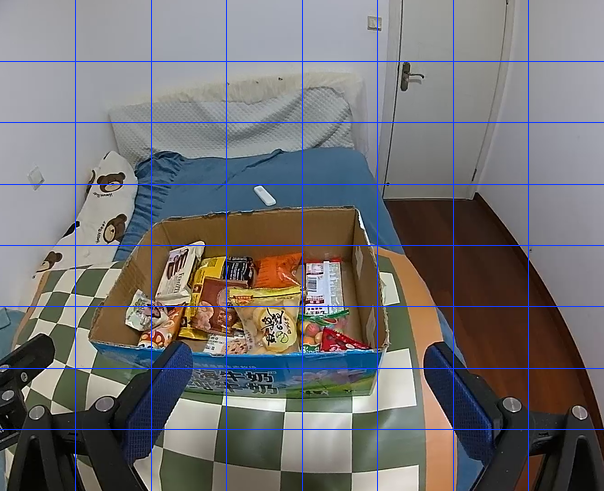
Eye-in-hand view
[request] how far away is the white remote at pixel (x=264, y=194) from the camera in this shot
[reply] 1.28 m
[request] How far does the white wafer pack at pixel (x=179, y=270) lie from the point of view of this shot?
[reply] 0.41 m
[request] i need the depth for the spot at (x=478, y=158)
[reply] 1.79 m
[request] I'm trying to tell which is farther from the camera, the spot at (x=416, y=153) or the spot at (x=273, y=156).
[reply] the spot at (x=416, y=153)
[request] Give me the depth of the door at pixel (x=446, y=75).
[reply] 1.34 m
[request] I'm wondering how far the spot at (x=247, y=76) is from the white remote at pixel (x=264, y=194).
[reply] 0.72 m
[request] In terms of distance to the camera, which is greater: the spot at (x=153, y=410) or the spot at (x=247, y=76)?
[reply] the spot at (x=247, y=76)
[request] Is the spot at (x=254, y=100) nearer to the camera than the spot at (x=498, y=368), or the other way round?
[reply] the spot at (x=498, y=368)
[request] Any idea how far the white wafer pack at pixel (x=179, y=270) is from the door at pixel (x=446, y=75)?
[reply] 1.80 m
